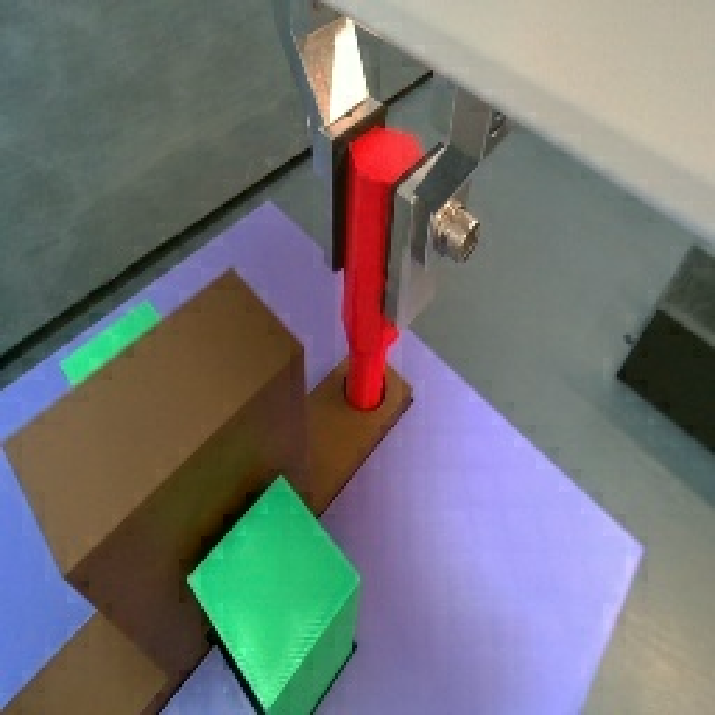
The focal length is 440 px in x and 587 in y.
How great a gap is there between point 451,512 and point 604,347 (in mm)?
185

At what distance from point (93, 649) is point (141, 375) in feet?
0.253

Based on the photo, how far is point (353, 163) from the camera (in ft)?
0.414

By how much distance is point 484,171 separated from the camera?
1.263 feet

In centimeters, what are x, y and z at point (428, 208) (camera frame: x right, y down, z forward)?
(2.1, -3.1, 11.7)

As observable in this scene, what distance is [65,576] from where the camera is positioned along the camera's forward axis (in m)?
0.079

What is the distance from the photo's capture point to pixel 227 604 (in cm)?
10.2

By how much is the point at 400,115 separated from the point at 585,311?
0.226 metres

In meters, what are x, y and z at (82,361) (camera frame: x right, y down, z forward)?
(-0.082, 0.000, 0.133)

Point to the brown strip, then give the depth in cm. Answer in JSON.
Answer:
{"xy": [168, 462], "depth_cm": 9.1}

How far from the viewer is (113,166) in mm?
294

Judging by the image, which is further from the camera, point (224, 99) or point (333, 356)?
point (224, 99)

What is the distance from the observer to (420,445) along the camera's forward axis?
0.615 ft

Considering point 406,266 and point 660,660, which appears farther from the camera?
point 660,660

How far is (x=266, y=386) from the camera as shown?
103mm

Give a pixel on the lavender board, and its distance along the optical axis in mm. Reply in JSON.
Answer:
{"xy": [490, 573], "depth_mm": 162}

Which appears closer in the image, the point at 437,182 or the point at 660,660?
the point at 437,182

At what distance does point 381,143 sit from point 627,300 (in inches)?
10.52

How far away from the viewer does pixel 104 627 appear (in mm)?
136
